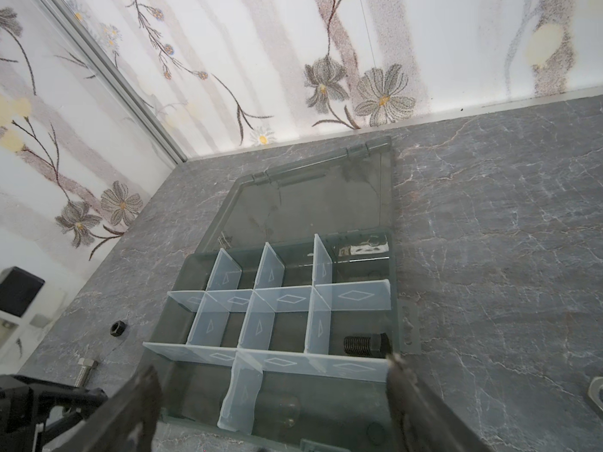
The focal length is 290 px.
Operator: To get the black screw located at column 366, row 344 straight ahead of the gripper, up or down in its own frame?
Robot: down
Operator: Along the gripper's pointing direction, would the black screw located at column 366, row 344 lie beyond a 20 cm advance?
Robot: no
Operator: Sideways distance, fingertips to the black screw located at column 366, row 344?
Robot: 91 mm to the right
